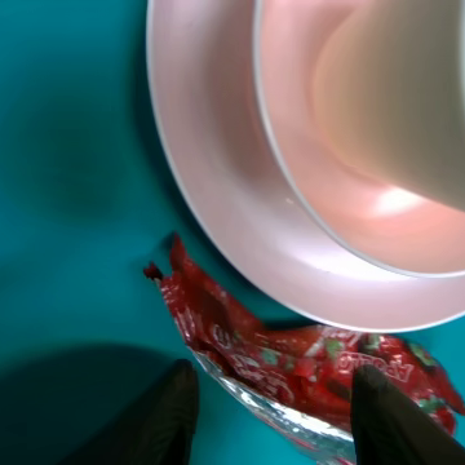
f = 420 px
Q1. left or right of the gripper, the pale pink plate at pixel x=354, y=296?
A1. right

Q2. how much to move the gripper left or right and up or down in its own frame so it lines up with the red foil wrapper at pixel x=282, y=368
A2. right: 3 mm / down: 28 mm

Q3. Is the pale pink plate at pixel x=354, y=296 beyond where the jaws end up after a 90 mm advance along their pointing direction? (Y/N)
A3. N

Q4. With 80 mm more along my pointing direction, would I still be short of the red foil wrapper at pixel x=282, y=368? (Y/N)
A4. N

